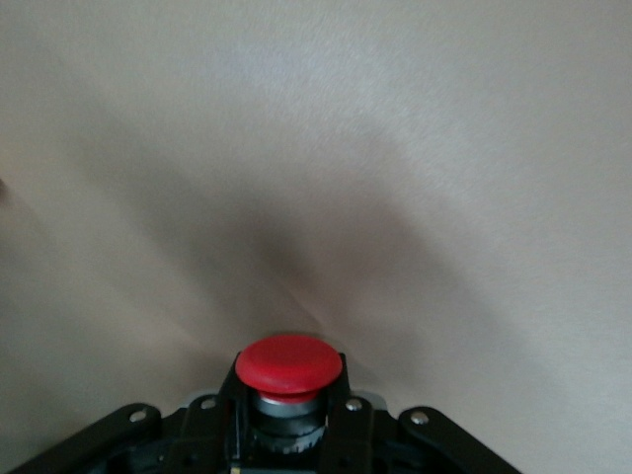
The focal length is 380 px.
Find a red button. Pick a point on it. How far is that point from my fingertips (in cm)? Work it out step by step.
Where the fingertips would meet: at (293, 377), depth: about 16.4 cm
Red button: at (288, 367), depth: about 13.0 cm
Forward = object depth - fingertip depth = 13.0 - 16.4 = -3.4 cm
Right of the fingertips: about 0.1 cm
Down from the fingertips: about -1.6 cm
Distance = sqrt(forward^2 + right^2 + down^2) = sqrt((-3.4)^2 + 0.1^2 + (-1.6)^2) = 3.8 cm
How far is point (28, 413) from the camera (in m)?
0.179
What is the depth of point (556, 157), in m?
0.145
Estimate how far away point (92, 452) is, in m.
0.096
